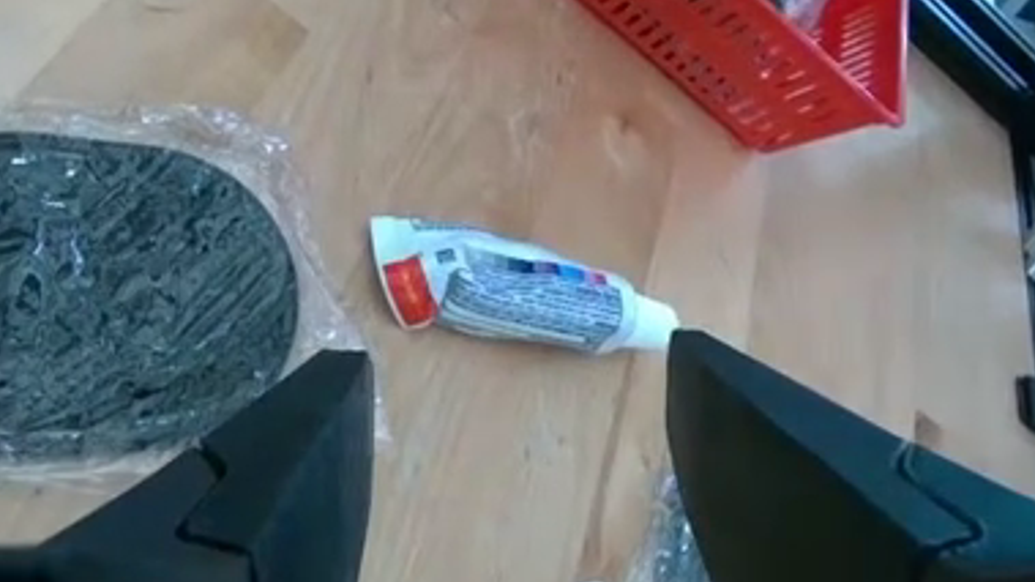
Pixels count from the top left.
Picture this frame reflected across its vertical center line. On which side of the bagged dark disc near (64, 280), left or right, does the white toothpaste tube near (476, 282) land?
left
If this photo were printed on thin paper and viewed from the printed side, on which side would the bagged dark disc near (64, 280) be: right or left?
left
